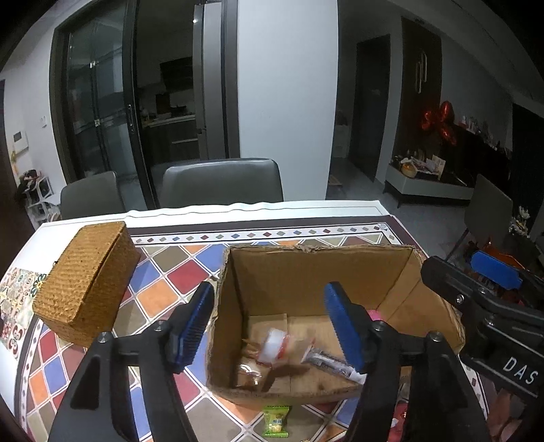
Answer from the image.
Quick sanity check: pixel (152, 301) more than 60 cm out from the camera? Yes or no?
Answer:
No.
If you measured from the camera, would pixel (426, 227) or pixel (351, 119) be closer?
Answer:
pixel (426, 227)
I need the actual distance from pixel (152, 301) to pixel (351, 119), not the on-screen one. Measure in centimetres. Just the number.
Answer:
367.8
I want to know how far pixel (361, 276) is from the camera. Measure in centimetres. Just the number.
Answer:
24.6
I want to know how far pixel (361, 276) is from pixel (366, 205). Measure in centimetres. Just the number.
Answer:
41.6
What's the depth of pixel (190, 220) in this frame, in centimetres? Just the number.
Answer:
52.8
